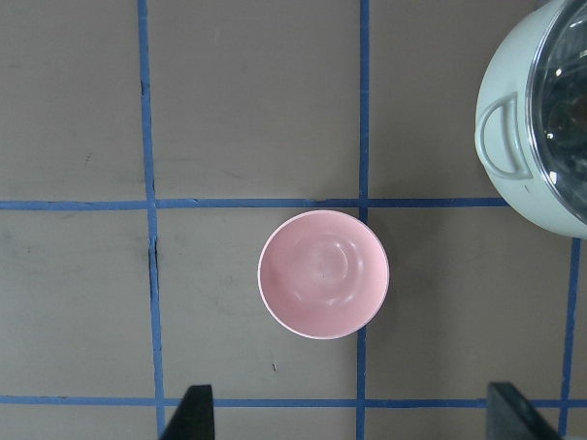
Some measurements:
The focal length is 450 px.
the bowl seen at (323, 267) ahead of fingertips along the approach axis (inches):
13.6
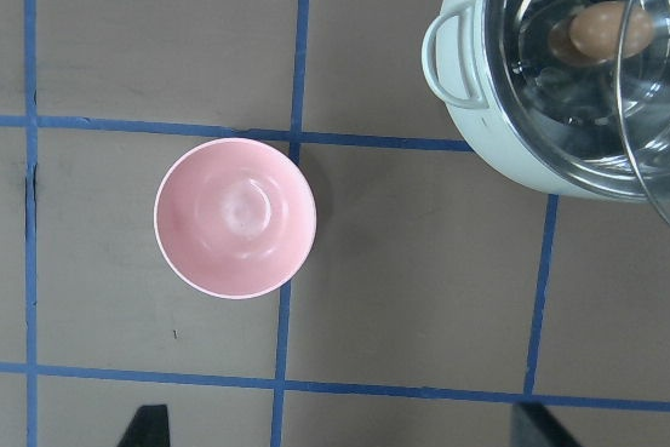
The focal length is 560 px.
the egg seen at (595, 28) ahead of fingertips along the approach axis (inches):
11.0
